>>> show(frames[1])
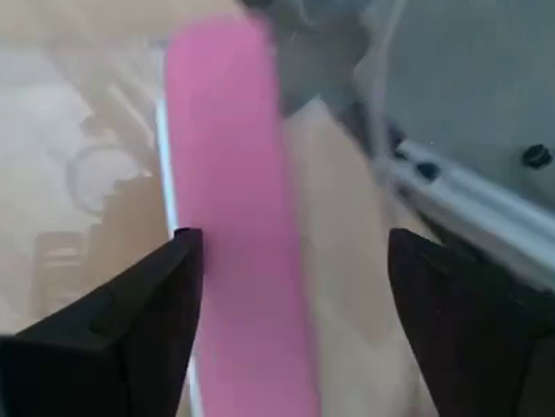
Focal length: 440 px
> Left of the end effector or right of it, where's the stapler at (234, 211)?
left
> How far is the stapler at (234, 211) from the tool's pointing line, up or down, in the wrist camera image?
Just 0.7cm up.
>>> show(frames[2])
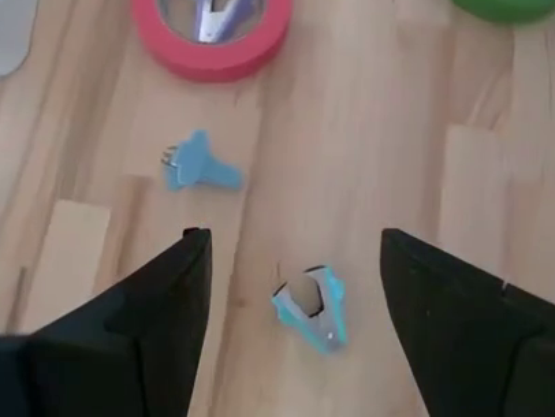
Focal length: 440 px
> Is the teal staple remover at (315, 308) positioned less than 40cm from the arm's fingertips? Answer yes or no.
Yes
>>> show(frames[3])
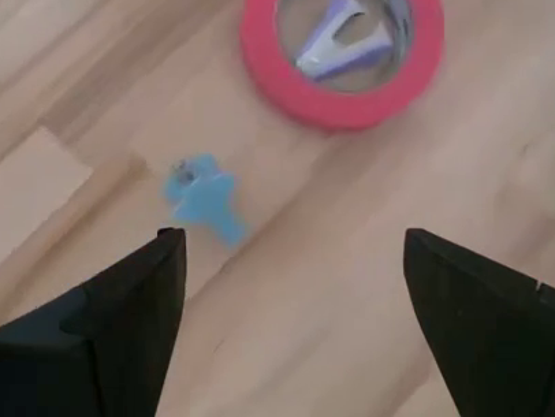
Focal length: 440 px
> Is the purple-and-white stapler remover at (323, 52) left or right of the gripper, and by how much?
Probably 2.8cm right.
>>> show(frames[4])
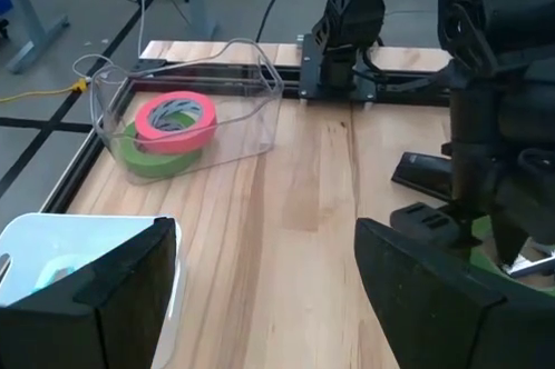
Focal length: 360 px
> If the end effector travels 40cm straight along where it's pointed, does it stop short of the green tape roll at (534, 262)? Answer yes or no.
No
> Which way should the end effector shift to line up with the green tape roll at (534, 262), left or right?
My answer: right.
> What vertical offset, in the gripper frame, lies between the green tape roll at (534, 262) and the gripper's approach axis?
The green tape roll at (534, 262) is 16.4cm down.
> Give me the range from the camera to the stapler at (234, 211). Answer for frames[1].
It's 11.6cm away.
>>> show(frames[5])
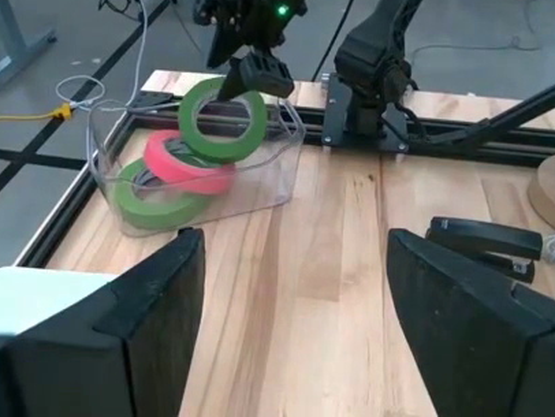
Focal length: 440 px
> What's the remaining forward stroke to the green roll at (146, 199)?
39.1cm ahead.
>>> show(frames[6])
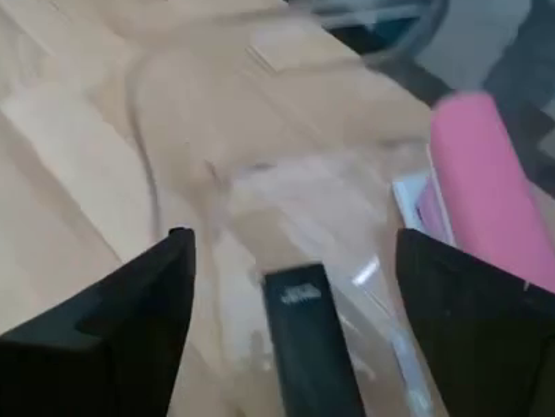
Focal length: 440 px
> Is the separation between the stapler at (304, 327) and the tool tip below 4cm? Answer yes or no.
No
